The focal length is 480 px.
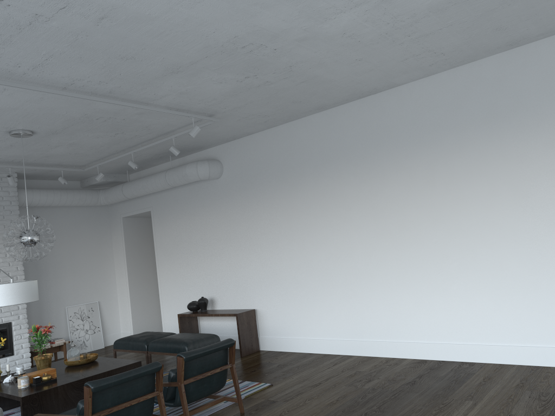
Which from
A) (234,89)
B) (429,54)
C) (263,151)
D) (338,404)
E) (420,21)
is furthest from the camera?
(263,151)

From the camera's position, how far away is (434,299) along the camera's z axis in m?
5.50

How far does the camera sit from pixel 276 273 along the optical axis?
22.9ft

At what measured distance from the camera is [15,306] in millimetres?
7561

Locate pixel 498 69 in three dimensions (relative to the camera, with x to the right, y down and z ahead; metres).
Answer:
(2.31, -1.45, 5.03)

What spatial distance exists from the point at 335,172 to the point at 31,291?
3778 millimetres

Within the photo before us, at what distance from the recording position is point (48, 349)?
8056 mm

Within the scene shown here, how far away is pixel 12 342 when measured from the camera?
7452 millimetres

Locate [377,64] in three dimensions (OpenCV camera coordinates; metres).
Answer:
(1.02, -1.47, 4.92)

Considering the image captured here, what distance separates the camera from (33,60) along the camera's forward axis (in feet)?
12.7

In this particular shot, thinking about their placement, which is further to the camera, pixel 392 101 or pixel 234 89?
pixel 392 101

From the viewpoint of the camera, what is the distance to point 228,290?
7.60m

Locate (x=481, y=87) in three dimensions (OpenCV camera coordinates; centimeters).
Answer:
(218, -129, 514)

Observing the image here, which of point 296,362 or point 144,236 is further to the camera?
point 144,236

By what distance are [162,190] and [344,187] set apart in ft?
12.5

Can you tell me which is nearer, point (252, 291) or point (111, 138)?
point (111, 138)

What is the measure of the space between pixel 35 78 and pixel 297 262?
3.96 m

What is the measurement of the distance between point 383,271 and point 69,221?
20.1ft

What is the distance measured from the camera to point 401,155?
573cm

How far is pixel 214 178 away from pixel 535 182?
4572 mm

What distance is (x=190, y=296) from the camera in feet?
26.9

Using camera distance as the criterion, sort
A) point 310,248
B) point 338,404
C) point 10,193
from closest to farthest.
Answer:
point 338,404
point 310,248
point 10,193

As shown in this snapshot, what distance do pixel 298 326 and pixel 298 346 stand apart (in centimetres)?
28
